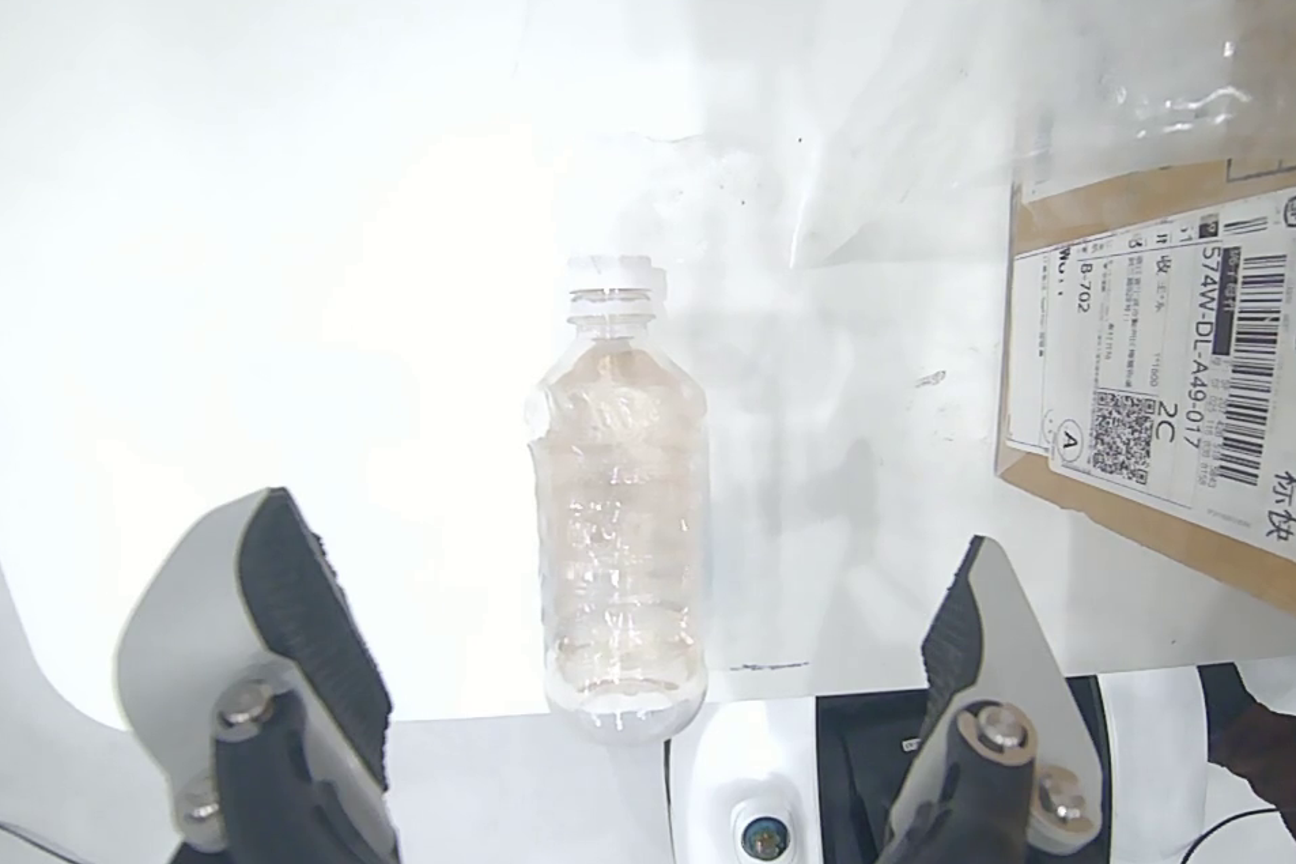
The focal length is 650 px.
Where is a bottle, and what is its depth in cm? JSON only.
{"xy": [616, 422], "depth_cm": 23.6}
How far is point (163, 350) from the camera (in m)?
0.27
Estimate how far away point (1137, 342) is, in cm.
18.9
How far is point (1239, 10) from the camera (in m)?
0.14
